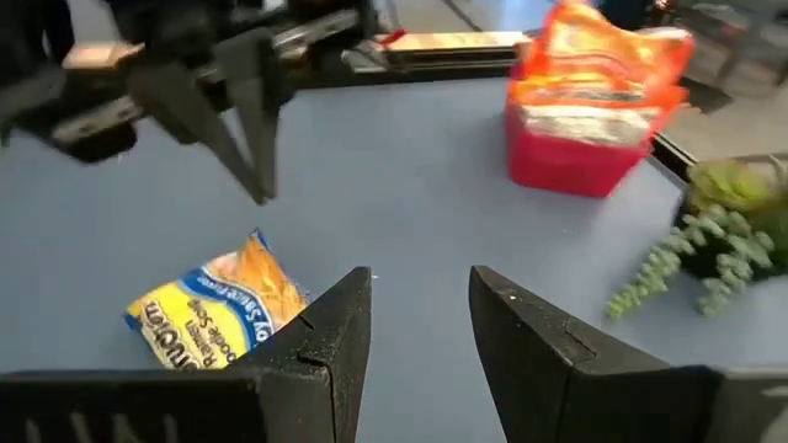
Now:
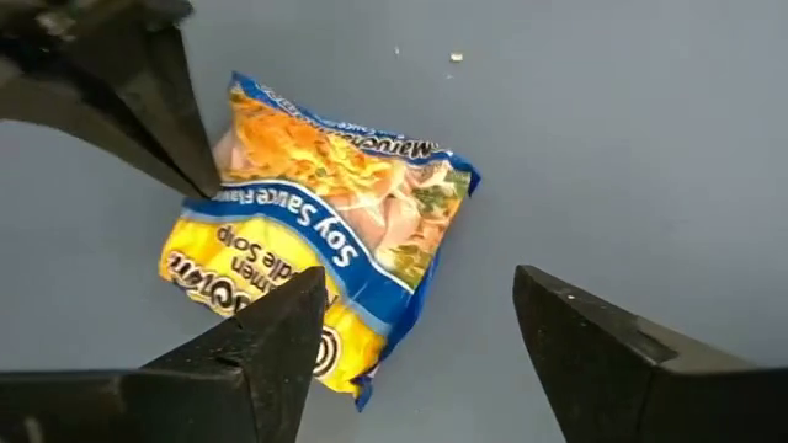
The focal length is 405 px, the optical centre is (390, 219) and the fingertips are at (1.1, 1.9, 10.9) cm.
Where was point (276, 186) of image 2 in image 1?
[244, 292]
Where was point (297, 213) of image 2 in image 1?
[248, 311]
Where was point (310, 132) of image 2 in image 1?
[281, 275]
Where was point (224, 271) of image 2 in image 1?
[179, 324]
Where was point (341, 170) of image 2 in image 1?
[286, 301]
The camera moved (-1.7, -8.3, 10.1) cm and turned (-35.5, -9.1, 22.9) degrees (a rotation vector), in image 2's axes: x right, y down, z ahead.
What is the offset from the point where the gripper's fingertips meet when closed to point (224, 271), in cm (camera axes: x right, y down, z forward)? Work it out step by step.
Same point in image 1: (179, 324)
Lens distortion: small
With the camera's turn undone = (179, 324) rotated by (35.5, 9.1, -22.9) degrees = (261, 130)
Shift in y = 130 - 271 = -141 px
Pixels from centre = 130 - 219 = -89 px
Depth = (focal length * move down - pixels from centre * move ahead) / shift = (405 * (-8.3) - (-89) * 10.1) / (-141) = (-3361.5 - (-898.9)) / (-141) = -2462.6 / (-141) = 17.5 cm
Right of the camera = (x - centre x) * depth / focal length = (224 - 390) * 17.5 / 405 = -7.2 cm
Down from the camera = (y - centre y) * depth / focal length = (271 - 219) * 17.5 / 405 = 2.2 cm
From the fingertips = (right, down, depth) - fingertips = (-7.2, 2.2, 17.5) - (1.1, 1.9, 10.9) = (-8.3, 0.3, 6.6) cm
Between the fingers? no
